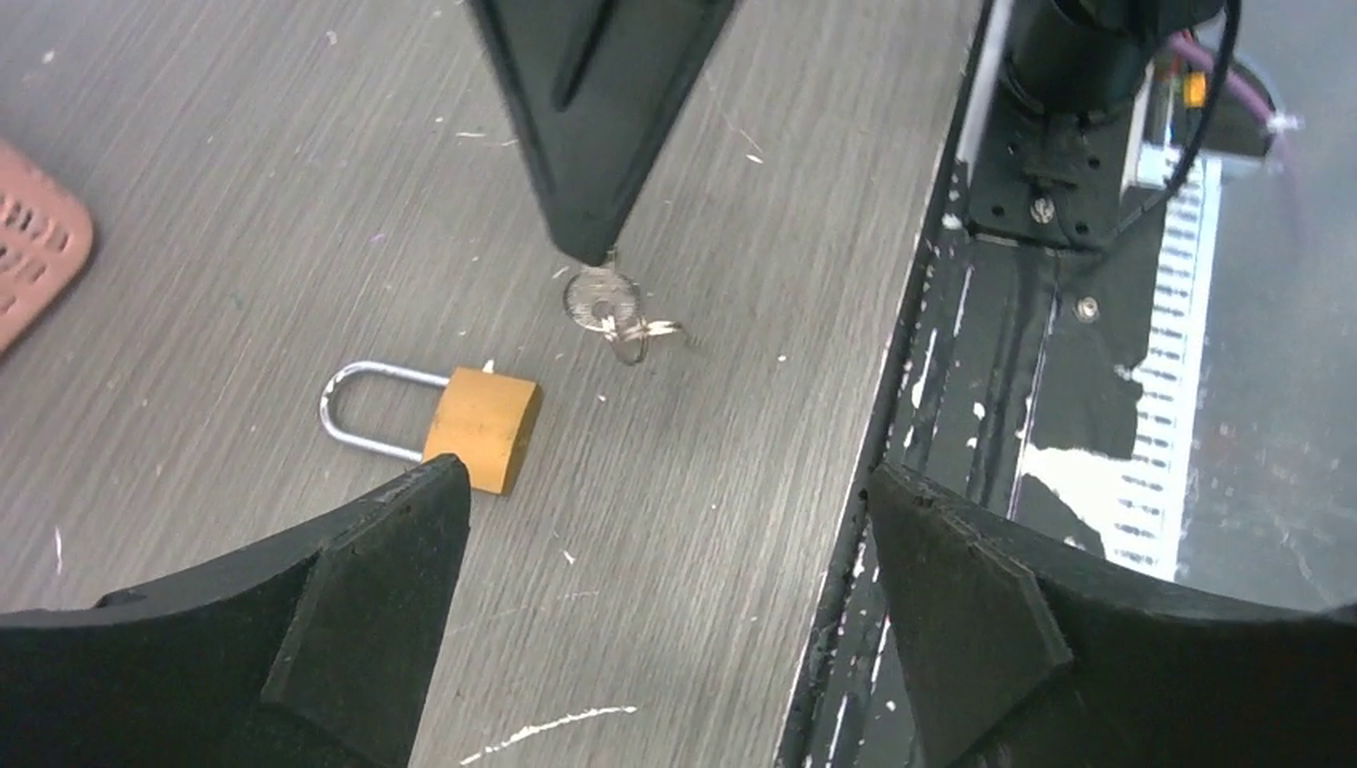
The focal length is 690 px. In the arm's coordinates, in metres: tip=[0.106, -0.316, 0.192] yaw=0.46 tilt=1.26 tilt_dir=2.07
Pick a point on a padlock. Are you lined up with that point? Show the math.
Padlock: at (482, 424)
Where the gripper would land, going straight down: (719, 573)
Error right in the picture ~ -0.111 m
Error up in the picture ~ 0.068 m
Picture right, in the arm's axes = (cos(yaw), sin(yaw)) = (cos(0.46), sin(0.46)) = (0.896, 0.444)
Picture up, in the arm's axes = (-sin(yaw), cos(yaw)) = (-0.444, 0.896)
Move = error right * picture right + error up * picture up = -0.111 * (0.896, 0.444) + 0.068 * (-0.444, 0.896) = (-0.130, 0.012) m
Goal = tip + move = (0.106, -0.316) + (-0.130, 0.012) = (-0.024, -0.304) m
Length of the move = sqrt((-0.130)**2 + 0.012**2) = 0.131 m
Lined up (within 0.02 m)? 0.131 >= 0.02, so no
